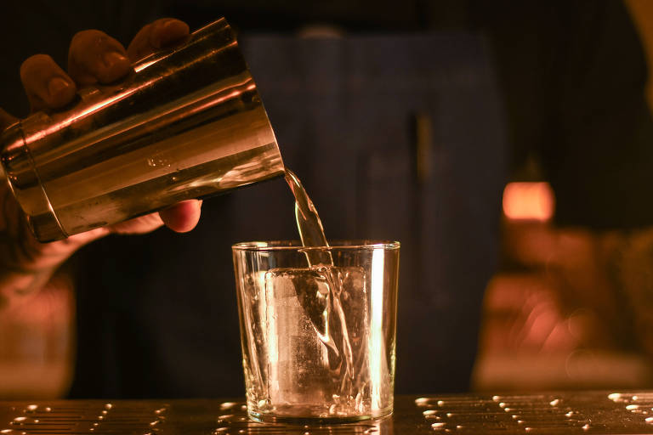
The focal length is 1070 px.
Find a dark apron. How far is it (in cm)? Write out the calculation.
Pixel: (360, 186)
Edge pixels: (70, 393), (496, 98)
Apparent size = √((496 − 70)² + (393 − 98)²) = 518 px
True size ≈ 48.4 cm
Distance from the camera = focal length × true size / apparent size = 1070 × 48.4 / 518 = 100.0 cm
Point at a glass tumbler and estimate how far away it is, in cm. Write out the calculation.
Pixel: (317, 330)
Edge pixels: (312, 247), (324, 422)
Apparent size = √((324 − 312)² + (422 − 247)²) = 175 px
True size ≈ 8.7 cm
Distance from the camera = focal length × true size / apparent size = 1070 × 8.7 / 175 = 53.2 cm
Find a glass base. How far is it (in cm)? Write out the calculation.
Pixel: (314, 419)
Edge pixels: (249, 417), (390, 412)
Apparent size = √((390 − 249)² + (417 − 412)²) = 141 px
True size ≈ 7.0 cm
Distance from the camera = focal length × true size / apparent size = 1070 × 7.0 / 141 = 53.1 cm
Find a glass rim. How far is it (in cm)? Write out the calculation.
Pixel: (332, 245)
Edge pixels: (231, 245), (400, 244)
Apparent size = √((400 − 231)² + (245 − 244)²) = 169 px
True size ≈ 8.7 cm
Distance from the camera = focal length × true size / apparent size = 1070 × 8.7 / 169 = 55.1 cm
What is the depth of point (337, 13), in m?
1.08
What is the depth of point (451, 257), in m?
1.03
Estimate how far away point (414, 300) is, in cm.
101.2
